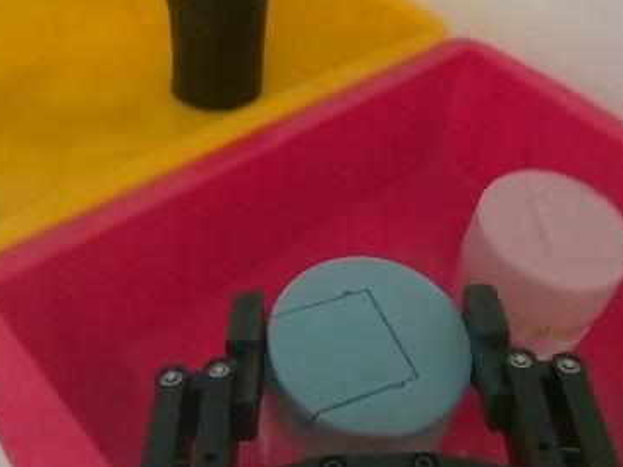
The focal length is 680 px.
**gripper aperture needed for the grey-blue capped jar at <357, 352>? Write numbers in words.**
forty-seven millimetres

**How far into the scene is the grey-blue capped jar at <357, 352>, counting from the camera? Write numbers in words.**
one hundred fifty-six millimetres

